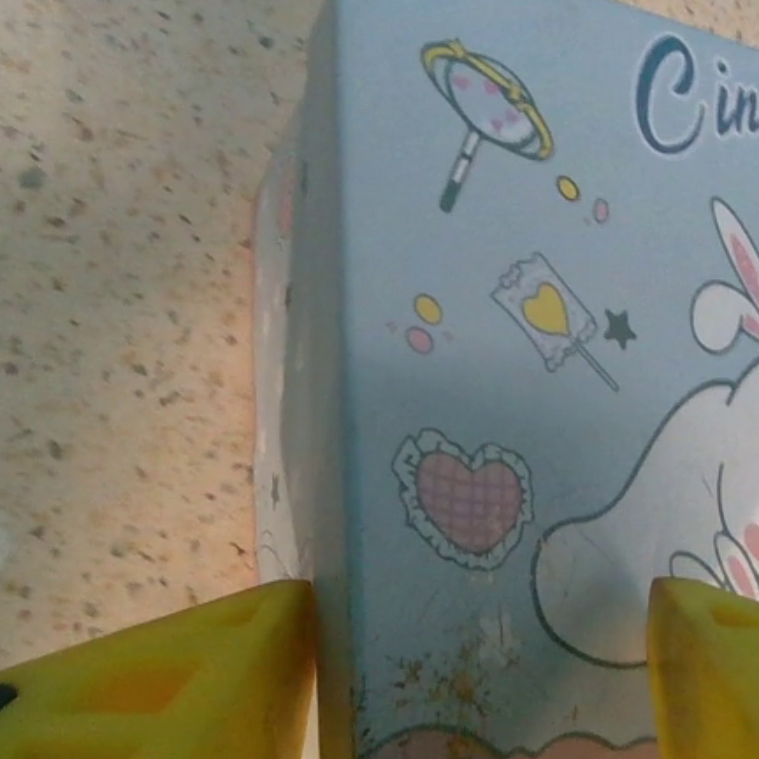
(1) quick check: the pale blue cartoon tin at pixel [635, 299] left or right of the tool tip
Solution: From what I can see, right.
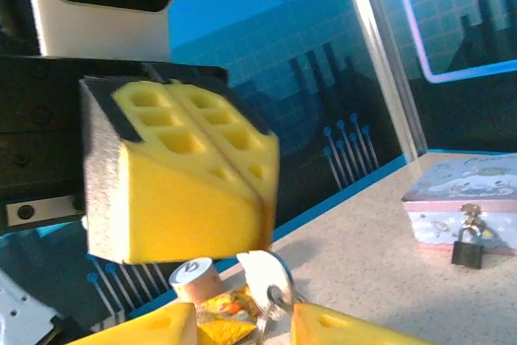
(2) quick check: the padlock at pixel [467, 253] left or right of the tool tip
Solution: From what I can see, right.
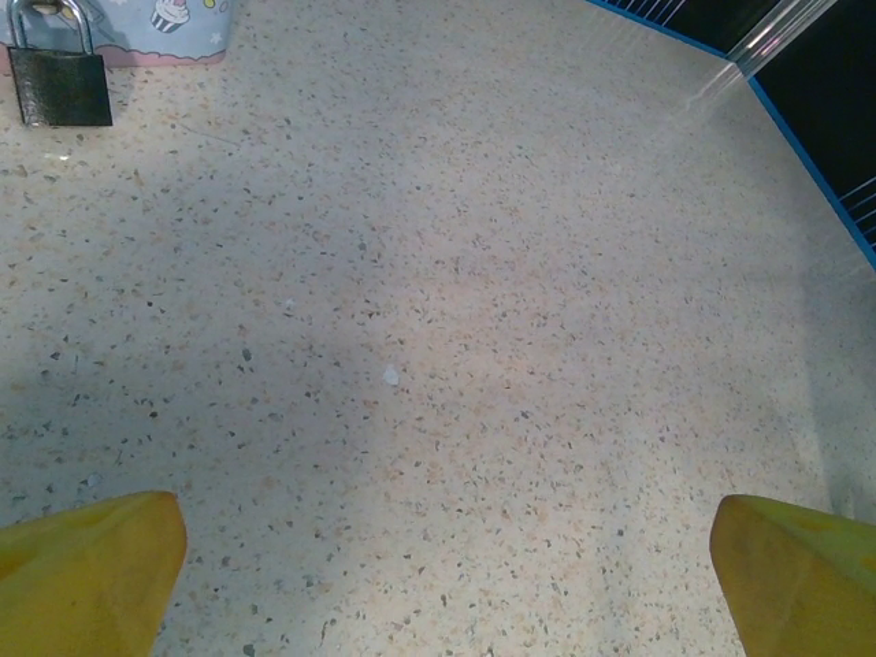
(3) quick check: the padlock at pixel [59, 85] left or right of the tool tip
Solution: From what I can see, left.
